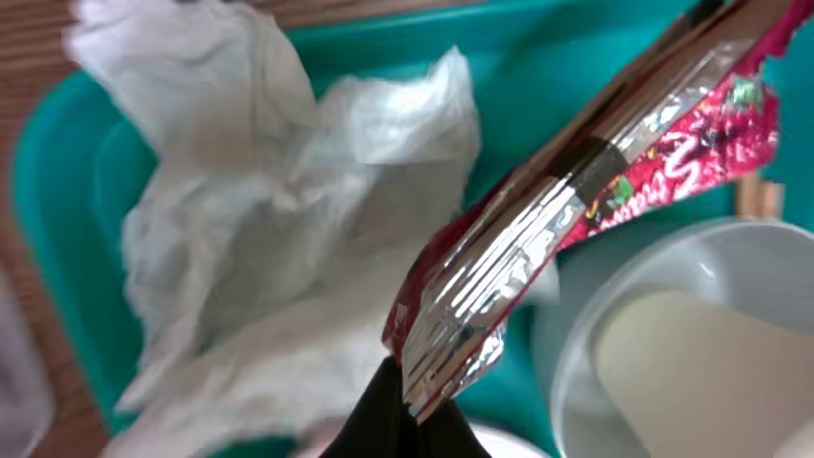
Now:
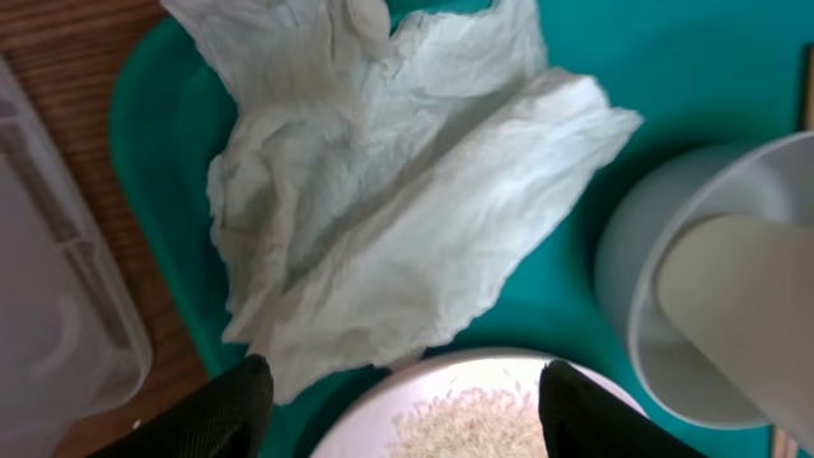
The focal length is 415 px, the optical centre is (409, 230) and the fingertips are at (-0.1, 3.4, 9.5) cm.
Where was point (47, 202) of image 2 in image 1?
out of view
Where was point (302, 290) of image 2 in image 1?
[209, 368]
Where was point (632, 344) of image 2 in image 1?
[555, 406]
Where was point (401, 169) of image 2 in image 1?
[326, 231]
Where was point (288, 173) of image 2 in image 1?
[204, 234]
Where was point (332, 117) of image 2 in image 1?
[254, 179]
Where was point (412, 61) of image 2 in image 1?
[340, 127]
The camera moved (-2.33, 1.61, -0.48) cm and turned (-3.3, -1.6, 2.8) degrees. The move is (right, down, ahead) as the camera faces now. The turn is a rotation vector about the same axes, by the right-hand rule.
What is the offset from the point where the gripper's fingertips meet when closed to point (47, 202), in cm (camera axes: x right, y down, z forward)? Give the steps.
Match in image 1: out of view, so can't triangulate
Depth by eye ~ 15.2 cm
Right of the camera = (x - centre x) * depth / focal length = (47 - 409) * 15.2 / 415 = -13.3 cm
Down from the camera = (y - centre y) * depth / focal length = (202 - 230) * 15.2 / 415 = -1.0 cm
Offset = (right, down, depth) - fingertips = (-13.3, -1.0, 15.2) - (-0.1, 3.4, 9.5) = (-13.2, -4.4, 5.7) cm
Between the fingers? no
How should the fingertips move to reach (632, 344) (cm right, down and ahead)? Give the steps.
Match in image 1: (555, 406)
Lens distortion: small
Without the rotation = (555, 406) rotated by (3.3, 1.6, -2.8) degrees = (573, 373)
Disparity in x = 573 - 632 = -59 px
Pixels from centre = 573 - 409 = 164 px
Depth = (focal length * move right - pixels from centre * move ahead) / disparity = (415 * (-2.33) - 164 * (-0.48)) / (-59) = (-966.95 - (-78.72)) / (-59) = -888.23 / (-59) = 15.1 cm
Right of the camera = (x - centre x) * depth / focal length = (632 - 409) * 15.1 / 415 = 8.1 cm
Down from the camera = (y - centre y) * depth / focal length = (344 - 230) * 15.1 / 415 = 4.1 cm
Offset = (right, down, depth) - fingertips = (8.1, 4.1, 15.1) - (-0.1, 3.4, 9.5) = (8.2, 0.7, 5.6) cm
Between the fingers? no
